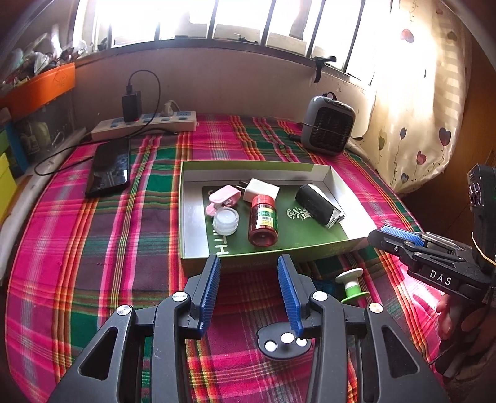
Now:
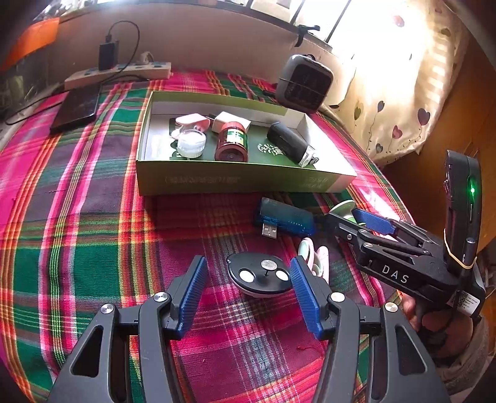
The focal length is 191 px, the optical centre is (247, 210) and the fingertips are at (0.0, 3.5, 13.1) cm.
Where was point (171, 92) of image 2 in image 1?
[200, 158]
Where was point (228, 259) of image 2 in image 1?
[258, 333]
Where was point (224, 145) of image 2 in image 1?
[256, 228]
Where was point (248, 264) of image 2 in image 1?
[274, 335]
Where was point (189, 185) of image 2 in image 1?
[227, 269]
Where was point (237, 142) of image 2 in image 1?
[267, 225]
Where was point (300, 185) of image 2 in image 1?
[325, 254]
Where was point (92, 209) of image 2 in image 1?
[143, 286]
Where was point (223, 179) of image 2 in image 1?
[257, 263]
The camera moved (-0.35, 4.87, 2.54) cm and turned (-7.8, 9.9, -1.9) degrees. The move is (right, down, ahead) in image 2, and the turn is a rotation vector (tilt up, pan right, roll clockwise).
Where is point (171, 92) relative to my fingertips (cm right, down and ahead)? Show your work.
Match in image 1: (200, 158)
Lens distortion: too large to triangulate
Estimated depth ≈ 19.2 cm
Right of the camera ≈ -9.5 cm
Down from the camera ≈ -14.7 cm
Offset = (right, down, depth) − fingertips = (-9.5, -14.7, 19.2) − (0.0, 3.5, 13.1) = (-9.5, -18.2, 6.1) cm
Between the fingers? no
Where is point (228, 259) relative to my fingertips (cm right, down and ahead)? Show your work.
Match in image 1: (258, 333)
Lens distortion: too large to triangulate
Estimated depth ≈ 12.1 cm
Right of the camera = (x − centre x) × depth ÷ focal length = (228 − 247) × 12.1 ÷ 191 = -1.2 cm
Down from the camera = (y − centre y) × depth ÷ focal length = (259 − 210) × 12.1 ÷ 191 = 3.1 cm
Offset = (right, down, depth) − fingertips = (-1.2, 3.1, 12.1) − (0.0, 3.5, 13.1) = (-1.2, -0.4, -1.0) cm
Between the fingers? yes
